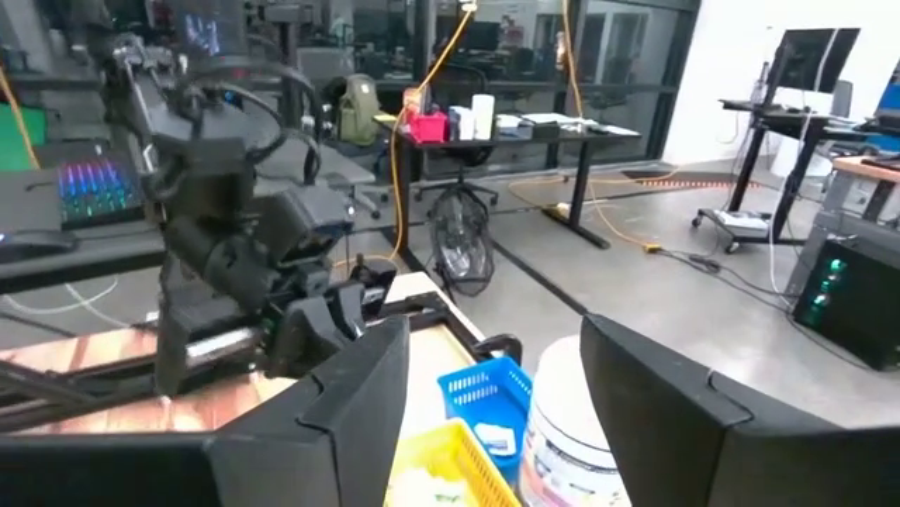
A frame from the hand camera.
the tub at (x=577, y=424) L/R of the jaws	right
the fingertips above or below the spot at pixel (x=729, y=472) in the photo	above
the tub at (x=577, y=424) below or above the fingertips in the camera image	below
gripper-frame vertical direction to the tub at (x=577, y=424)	down
